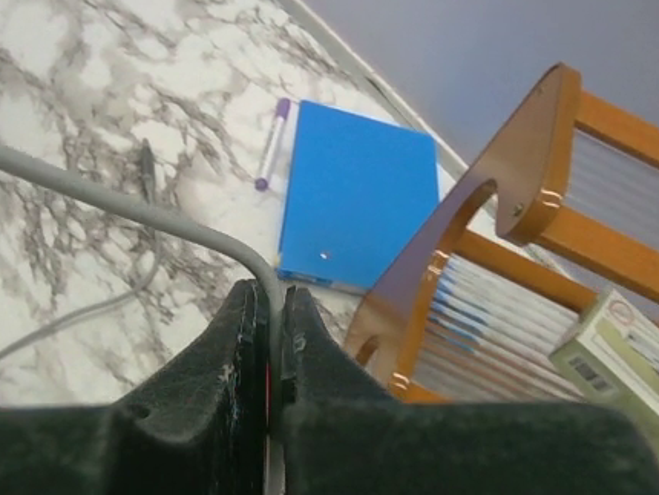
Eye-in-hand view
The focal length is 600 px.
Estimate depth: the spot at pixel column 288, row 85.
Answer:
67.1 cm.
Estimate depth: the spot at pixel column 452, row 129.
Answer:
68.7 cm.
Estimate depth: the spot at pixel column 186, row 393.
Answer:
8.3 cm.
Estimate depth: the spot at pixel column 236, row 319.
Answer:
11.8 cm.
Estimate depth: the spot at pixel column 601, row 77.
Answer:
53.2 cm.
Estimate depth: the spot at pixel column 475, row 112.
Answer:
65.1 cm.
